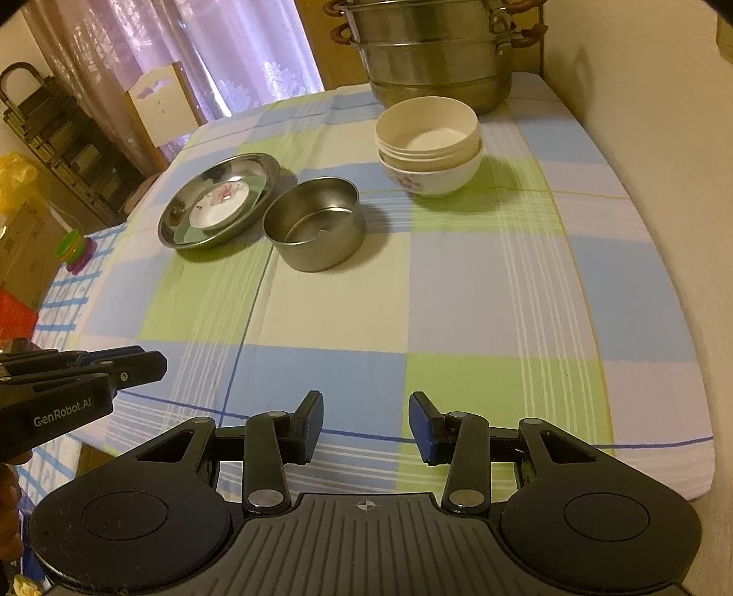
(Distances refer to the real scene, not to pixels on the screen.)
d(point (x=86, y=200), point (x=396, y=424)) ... 236.8 cm
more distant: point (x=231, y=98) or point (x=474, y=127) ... point (x=231, y=98)
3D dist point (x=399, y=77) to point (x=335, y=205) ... 24.5 cm
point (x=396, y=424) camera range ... 26.7 cm
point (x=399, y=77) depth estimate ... 42.9 cm
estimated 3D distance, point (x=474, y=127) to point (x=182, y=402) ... 42.6 cm
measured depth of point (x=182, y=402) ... 32.5 cm
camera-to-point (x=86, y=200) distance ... 156.4 cm
